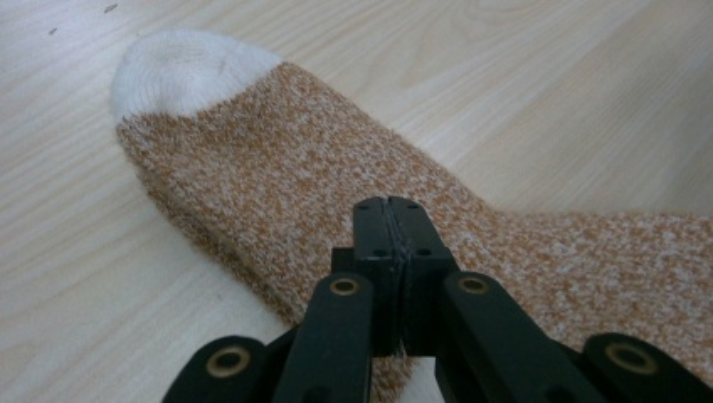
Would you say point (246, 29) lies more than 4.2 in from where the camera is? yes
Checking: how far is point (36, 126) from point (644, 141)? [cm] Around 31 cm.
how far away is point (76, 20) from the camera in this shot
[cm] Around 20 cm.
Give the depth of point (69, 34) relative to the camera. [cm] Somewhere near 20 cm.
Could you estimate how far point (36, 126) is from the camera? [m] 0.18 m or so.
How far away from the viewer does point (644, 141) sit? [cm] About 20 cm.
